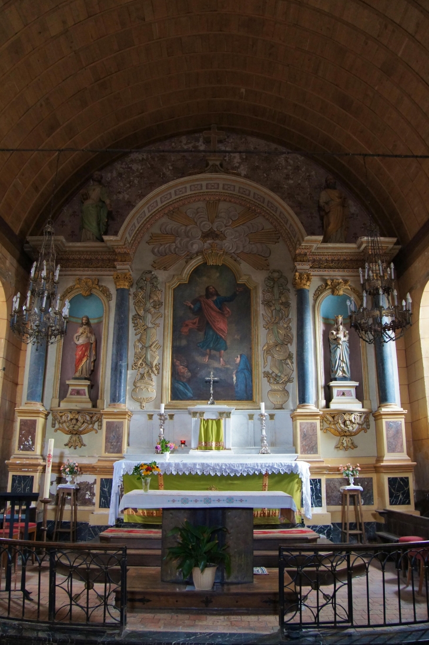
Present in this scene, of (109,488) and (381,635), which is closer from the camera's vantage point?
(381,635)

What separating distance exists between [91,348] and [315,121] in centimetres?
659

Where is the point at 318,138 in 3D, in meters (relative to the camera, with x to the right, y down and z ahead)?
(2.25, -3.97, 12.28)

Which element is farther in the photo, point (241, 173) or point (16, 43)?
point (241, 173)

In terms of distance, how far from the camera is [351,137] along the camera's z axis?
37.8 ft

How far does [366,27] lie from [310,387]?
21.1 feet

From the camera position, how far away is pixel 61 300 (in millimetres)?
11930

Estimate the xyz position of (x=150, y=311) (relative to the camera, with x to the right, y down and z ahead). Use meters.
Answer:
(-1.37, -0.23, 12.17)

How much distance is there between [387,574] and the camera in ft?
26.3

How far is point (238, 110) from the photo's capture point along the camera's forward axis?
12.4 meters

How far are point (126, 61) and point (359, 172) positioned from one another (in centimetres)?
525

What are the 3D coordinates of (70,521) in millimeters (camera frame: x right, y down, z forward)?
(-2558, 3542, 10156)

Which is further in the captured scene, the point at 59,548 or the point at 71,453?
the point at 71,453

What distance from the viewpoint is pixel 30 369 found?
1110 centimetres

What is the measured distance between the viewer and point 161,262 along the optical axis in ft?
40.9

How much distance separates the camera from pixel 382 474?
34.5ft

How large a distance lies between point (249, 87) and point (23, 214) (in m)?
5.26

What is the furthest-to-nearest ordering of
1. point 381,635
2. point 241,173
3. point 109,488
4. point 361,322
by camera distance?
point 241,173 → point 109,488 → point 361,322 → point 381,635

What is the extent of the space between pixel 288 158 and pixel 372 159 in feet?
7.00

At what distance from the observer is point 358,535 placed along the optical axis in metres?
9.84

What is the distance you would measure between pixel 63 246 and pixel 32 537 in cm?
562

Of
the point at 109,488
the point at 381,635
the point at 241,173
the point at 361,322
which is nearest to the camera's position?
the point at 381,635

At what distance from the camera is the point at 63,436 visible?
11.1m
